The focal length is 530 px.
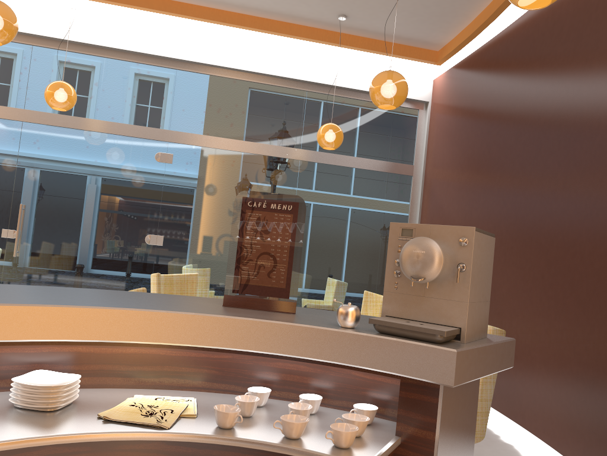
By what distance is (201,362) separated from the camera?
1753 millimetres

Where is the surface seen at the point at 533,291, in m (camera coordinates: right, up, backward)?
(1.89, -0.53, -4.33)

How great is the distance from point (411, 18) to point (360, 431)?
528 centimetres

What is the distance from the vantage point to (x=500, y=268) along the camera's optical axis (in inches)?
194

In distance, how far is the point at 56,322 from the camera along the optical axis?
1.45 metres

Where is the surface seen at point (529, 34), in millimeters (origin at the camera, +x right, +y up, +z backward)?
(2090, 1783, -4859)

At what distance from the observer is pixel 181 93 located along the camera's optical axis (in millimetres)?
6429

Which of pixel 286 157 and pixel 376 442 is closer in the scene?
pixel 376 442

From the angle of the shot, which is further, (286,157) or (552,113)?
(286,157)

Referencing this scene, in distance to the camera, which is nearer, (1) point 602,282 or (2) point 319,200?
(1) point 602,282

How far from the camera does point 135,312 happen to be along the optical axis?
5.05ft

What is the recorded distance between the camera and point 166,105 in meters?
6.39

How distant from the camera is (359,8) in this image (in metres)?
5.65

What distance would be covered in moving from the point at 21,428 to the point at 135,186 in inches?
208

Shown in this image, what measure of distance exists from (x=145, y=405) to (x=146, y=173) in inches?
203

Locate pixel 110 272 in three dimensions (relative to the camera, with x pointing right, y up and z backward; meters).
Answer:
(-2.28, -0.53, -6.20)

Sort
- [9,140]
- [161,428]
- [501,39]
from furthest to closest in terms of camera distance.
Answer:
[9,140] → [501,39] → [161,428]

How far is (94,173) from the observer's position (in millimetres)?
6201

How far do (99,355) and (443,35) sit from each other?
18.5ft

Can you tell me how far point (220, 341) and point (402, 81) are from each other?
2.94 m

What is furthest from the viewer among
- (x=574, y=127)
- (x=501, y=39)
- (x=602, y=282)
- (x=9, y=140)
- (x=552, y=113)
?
(x=9, y=140)

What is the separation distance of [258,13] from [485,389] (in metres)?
4.81

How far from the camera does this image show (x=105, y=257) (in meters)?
6.20
